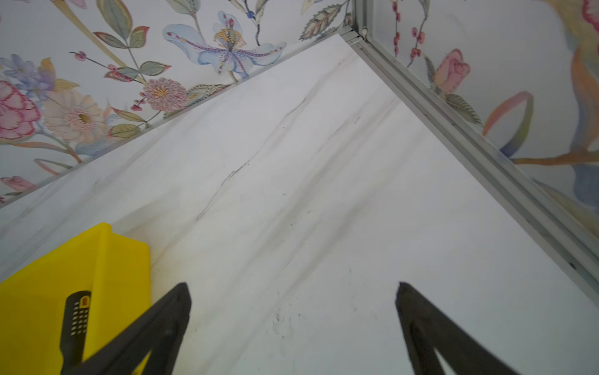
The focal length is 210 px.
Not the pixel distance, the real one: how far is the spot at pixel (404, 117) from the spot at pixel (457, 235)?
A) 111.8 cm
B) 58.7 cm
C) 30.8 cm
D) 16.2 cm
D
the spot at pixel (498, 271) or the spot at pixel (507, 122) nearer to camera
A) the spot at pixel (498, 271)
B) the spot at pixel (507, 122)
A
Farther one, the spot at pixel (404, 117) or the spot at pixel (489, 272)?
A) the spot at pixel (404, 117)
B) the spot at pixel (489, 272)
A
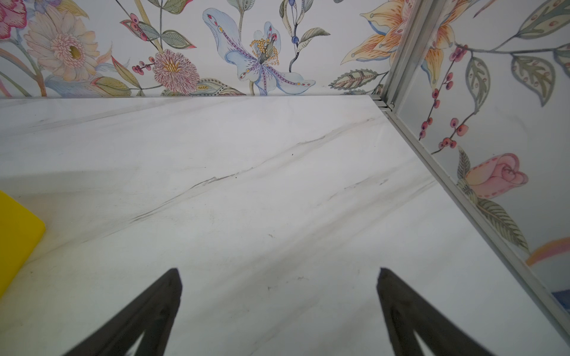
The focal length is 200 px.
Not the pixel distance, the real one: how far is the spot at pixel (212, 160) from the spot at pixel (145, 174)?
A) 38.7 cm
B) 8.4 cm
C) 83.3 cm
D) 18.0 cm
B
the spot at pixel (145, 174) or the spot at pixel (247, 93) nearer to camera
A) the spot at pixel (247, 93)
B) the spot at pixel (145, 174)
B
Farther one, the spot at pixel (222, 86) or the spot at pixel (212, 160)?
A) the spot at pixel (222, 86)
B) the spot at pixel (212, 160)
A
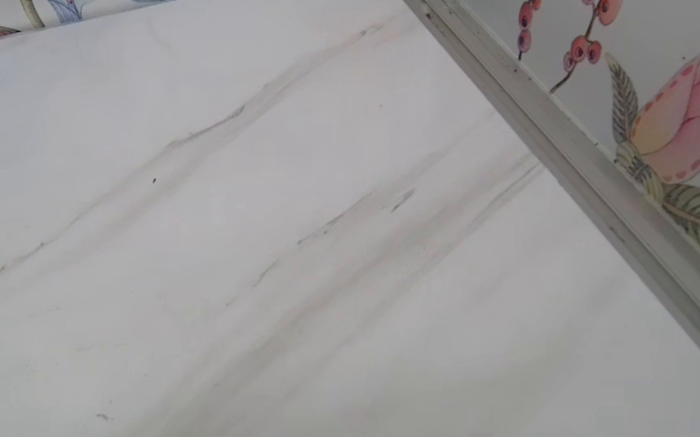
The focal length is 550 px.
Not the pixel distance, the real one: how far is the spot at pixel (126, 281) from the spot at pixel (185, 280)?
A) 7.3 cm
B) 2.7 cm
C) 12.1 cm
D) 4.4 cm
B
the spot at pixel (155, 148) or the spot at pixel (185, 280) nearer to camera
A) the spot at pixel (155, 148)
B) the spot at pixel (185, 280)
B
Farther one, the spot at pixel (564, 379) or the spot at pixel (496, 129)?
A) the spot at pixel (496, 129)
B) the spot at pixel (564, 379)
A
